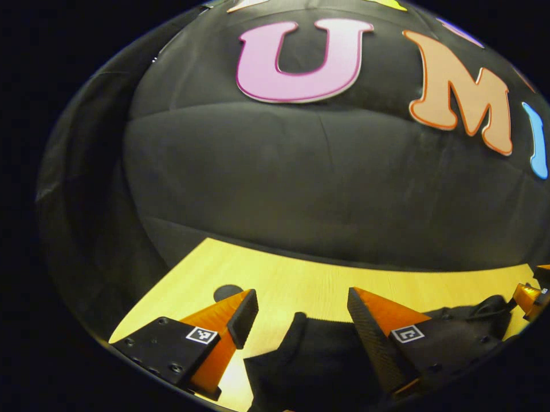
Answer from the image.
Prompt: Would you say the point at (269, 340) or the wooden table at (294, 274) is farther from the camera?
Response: wooden table at (294, 274)

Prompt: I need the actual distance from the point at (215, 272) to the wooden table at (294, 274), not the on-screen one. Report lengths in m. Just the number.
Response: 0.129

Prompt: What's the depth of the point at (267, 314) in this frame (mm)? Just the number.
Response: 197

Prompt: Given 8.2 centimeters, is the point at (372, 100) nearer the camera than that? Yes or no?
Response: no

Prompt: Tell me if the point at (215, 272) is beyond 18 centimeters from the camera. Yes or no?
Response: yes

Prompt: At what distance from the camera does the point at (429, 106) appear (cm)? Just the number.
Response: 15.5

